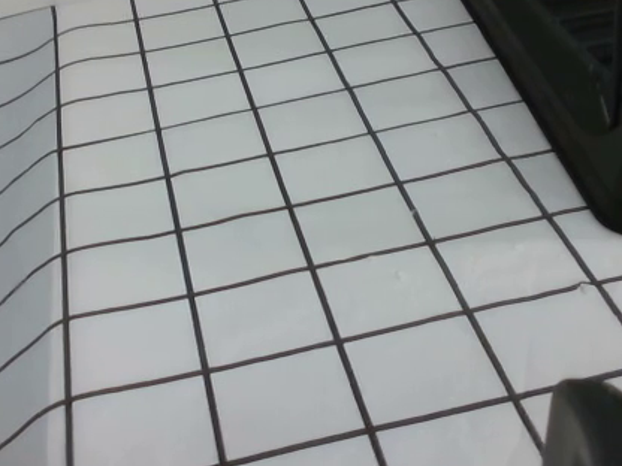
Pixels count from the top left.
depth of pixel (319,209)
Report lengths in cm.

37.8 centimetres

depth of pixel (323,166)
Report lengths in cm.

40.0 centimetres

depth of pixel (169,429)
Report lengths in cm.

29.5 centimetres

